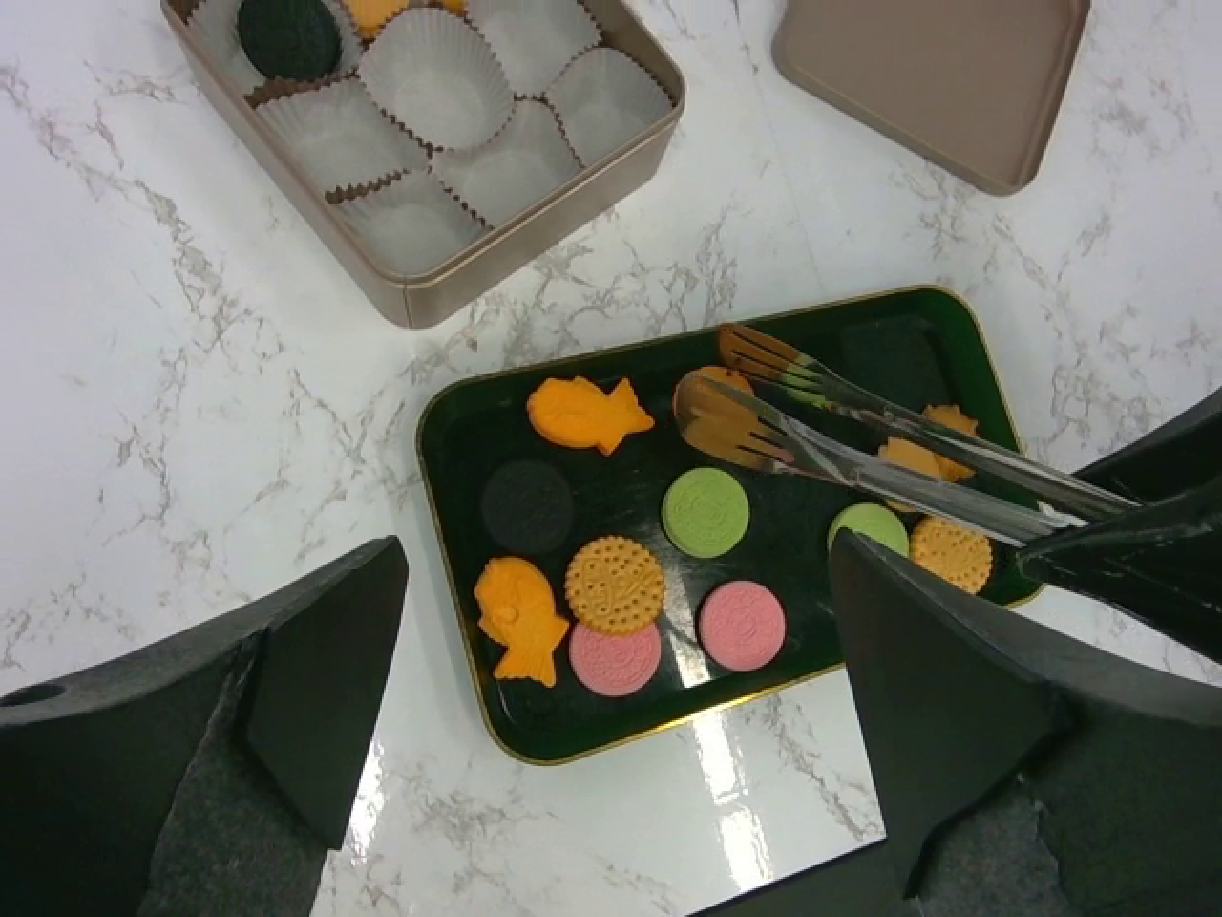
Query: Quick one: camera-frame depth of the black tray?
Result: Approx. 43.0 cm
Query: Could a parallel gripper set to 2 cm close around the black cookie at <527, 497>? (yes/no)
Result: No
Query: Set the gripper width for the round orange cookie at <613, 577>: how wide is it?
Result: Approx. 4.6 cm
